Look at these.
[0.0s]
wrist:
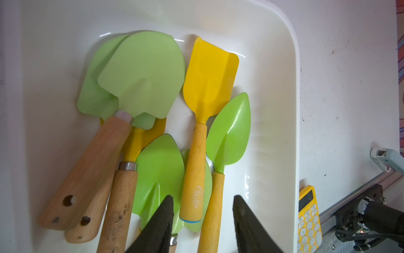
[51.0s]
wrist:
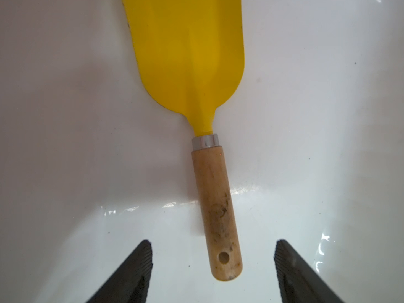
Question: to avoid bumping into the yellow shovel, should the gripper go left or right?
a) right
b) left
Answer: a

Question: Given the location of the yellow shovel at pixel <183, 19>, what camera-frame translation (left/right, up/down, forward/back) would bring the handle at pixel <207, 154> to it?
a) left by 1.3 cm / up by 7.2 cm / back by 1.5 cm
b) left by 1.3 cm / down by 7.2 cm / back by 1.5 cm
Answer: a

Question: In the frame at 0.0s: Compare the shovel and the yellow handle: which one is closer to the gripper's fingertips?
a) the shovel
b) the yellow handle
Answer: b

